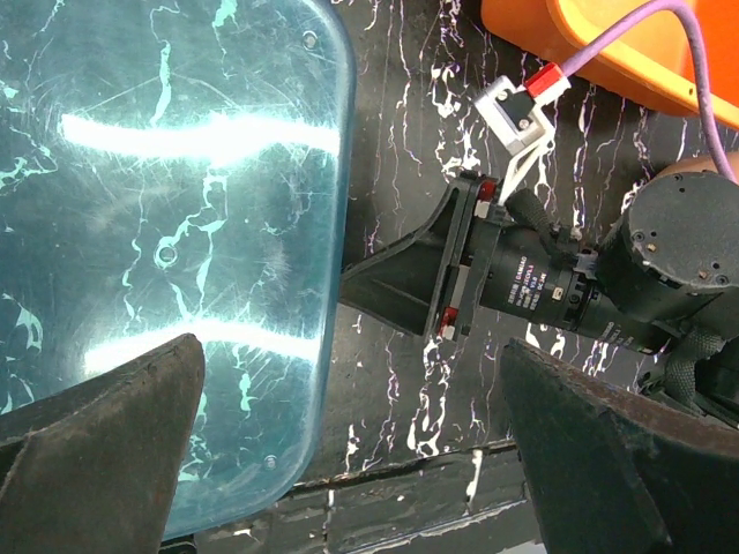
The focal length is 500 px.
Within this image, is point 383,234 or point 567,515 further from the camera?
point 383,234

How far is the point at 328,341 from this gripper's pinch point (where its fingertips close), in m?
0.158

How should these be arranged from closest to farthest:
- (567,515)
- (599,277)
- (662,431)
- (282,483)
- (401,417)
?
(662,431), (567,515), (599,277), (282,483), (401,417)

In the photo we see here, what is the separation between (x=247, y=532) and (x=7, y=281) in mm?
252

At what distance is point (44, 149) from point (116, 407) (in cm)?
24.9

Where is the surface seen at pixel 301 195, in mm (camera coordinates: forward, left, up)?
(283, 38, 46)

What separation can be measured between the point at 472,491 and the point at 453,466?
45mm

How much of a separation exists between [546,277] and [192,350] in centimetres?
21.3

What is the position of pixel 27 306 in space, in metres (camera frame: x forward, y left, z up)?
(0.283, 0.200, -0.017)

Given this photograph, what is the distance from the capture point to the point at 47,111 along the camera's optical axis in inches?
10.85

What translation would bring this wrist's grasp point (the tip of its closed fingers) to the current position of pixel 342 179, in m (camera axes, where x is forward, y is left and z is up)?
(0.142, 0.010, 0.076)

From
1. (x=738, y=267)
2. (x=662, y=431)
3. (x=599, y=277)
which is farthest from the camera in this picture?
(x=599, y=277)

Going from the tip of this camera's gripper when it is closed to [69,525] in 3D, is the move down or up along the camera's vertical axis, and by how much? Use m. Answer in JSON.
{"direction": "down", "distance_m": 0.021}

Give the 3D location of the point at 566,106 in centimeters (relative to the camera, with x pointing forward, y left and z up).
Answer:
(50.4, -19.7, 17.1)

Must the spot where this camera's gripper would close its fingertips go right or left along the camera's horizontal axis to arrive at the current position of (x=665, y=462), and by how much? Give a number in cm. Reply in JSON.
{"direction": "right", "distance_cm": 4.7}

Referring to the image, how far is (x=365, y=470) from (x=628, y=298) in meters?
0.277

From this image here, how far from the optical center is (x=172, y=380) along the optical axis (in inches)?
4.79

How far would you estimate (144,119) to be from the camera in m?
0.303

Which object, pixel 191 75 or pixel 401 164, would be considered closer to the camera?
pixel 191 75

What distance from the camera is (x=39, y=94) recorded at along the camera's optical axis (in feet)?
0.895

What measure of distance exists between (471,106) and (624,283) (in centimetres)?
24.7

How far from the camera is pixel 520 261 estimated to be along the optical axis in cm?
28.9

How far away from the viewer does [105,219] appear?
0.299 meters

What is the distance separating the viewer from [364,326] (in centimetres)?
41.2

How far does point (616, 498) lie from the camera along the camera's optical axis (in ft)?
0.272

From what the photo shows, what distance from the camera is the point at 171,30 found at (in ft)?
0.997
